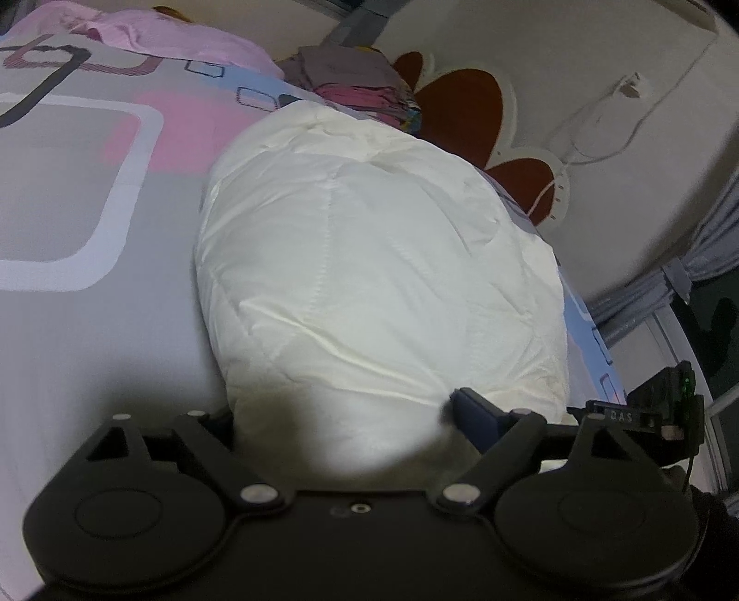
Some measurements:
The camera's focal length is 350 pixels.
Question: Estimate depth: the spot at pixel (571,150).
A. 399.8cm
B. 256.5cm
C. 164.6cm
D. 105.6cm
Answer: D

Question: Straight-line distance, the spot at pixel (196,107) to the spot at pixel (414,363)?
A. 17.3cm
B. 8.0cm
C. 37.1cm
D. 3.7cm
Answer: C

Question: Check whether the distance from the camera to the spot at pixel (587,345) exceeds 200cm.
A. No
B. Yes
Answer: A

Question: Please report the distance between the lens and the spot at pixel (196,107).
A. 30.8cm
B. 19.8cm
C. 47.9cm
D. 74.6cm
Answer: A

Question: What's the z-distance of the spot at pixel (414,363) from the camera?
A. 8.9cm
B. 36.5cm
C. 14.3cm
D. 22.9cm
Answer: C

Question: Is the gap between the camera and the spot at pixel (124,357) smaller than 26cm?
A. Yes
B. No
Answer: A

